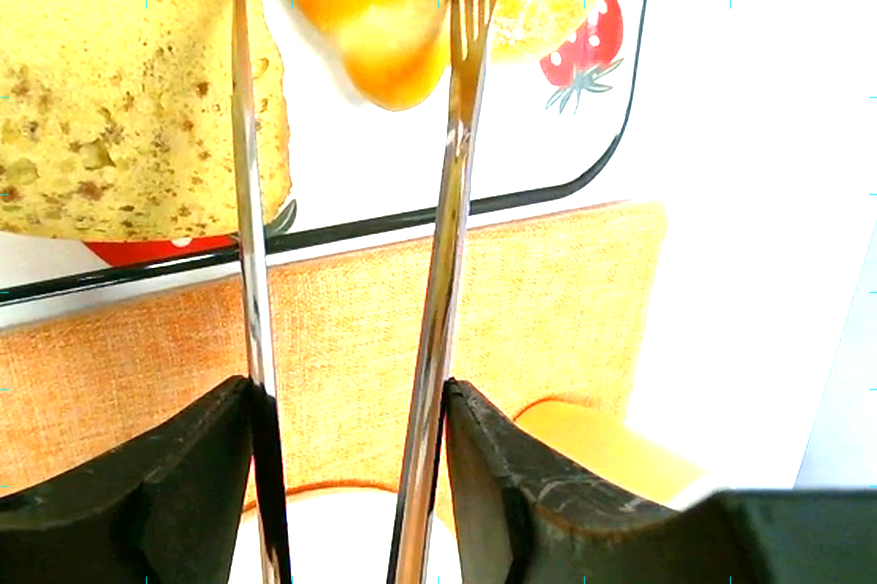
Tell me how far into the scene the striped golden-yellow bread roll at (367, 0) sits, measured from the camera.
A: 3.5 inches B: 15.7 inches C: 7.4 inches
C: 7.4 inches
